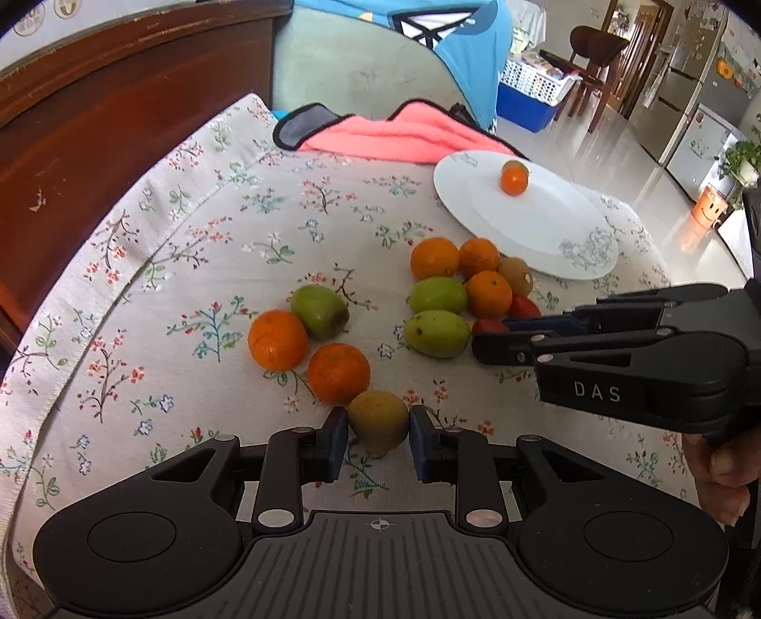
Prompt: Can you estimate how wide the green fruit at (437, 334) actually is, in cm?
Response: It measures about 3.7 centimetres.

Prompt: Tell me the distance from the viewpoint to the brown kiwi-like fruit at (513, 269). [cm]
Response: It's about 23.5 centimetres away.

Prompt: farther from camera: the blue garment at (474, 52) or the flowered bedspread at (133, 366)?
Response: My answer is the blue garment.

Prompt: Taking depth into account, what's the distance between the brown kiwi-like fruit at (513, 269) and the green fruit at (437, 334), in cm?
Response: Close to 8.6 centimetres.

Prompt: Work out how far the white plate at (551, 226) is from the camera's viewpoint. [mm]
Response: Close to 319 millimetres.

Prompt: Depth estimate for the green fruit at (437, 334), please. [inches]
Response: Somewhere near 7.7 inches.

